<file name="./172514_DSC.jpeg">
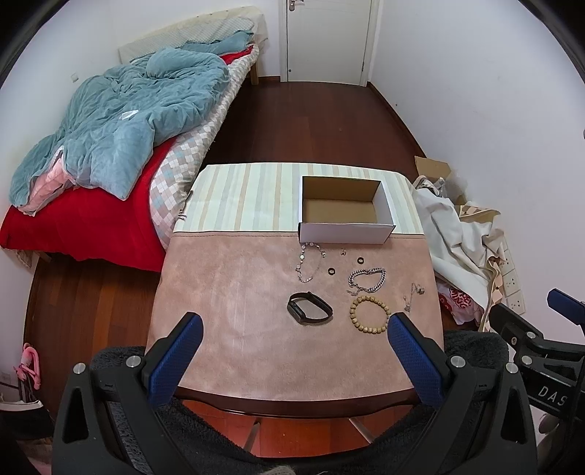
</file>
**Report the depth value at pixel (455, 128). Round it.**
Approx. 0.84 metres.

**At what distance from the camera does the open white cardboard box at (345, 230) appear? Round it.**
Approx. 0.41 metres.

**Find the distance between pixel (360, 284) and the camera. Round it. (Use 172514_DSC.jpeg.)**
Approx. 0.41 metres.

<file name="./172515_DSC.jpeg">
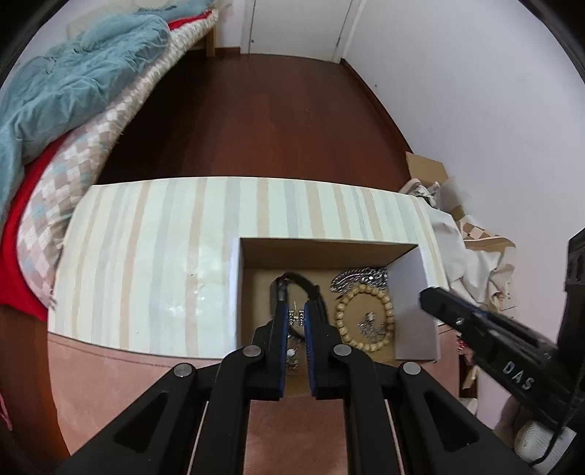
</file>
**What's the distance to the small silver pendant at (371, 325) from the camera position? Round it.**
Approx. 0.23 metres.

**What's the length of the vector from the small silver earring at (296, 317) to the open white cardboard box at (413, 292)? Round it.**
Approx. 0.13 metres.

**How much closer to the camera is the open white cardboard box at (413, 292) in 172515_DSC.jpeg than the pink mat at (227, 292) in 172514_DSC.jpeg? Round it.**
0.19 metres.

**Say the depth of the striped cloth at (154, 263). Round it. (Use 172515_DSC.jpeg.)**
Approx. 0.22 metres.

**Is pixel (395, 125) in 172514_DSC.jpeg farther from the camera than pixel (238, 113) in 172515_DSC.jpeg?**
Yep.

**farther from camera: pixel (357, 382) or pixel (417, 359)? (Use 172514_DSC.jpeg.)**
Pixel (357, 382).

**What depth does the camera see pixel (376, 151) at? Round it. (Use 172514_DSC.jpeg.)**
Approx. 1.32 metres.

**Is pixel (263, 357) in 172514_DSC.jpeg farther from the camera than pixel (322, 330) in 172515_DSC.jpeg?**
Yep.

